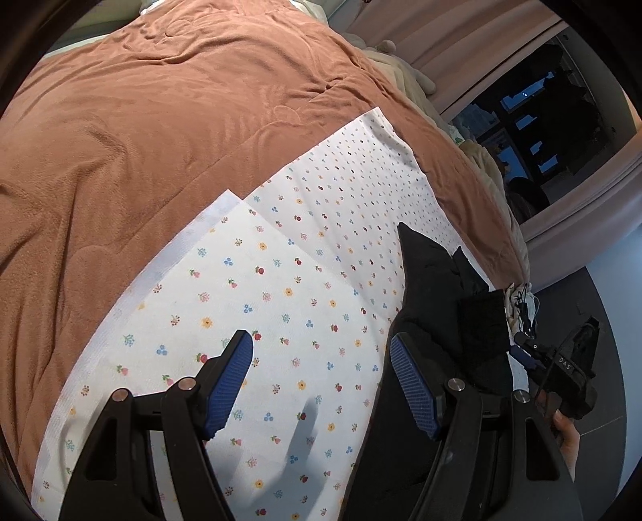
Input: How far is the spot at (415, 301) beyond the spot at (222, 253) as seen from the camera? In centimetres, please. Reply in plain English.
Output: Measured from the camera, the spot at (415, 301) sits behind the spot at (222, 253) by 12.7 cm.
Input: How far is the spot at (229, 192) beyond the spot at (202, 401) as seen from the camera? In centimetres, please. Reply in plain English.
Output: Measured from the camera, the spot at (229, 192) sits behind the spot at (202, 401) by 15.2 cm.
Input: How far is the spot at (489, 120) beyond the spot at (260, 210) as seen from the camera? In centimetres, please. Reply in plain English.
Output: Measured from the camera, the spot at (489, 120) sits behind the spot at (260, 210) by 133.6 cm.
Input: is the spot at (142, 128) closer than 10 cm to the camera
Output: No
